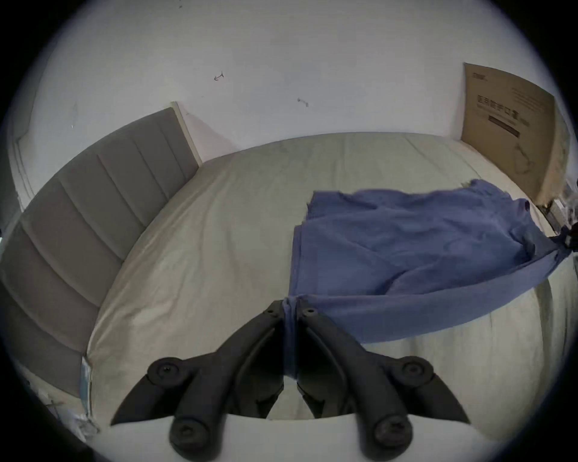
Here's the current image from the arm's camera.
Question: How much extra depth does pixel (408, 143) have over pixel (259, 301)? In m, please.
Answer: 0.309m

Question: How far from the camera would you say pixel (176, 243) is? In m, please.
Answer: 0.355m

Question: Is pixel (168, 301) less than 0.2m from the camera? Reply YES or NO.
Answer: NO

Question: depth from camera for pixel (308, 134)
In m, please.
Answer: 0.733m

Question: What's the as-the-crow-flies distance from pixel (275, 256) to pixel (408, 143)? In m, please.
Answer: 0.700m

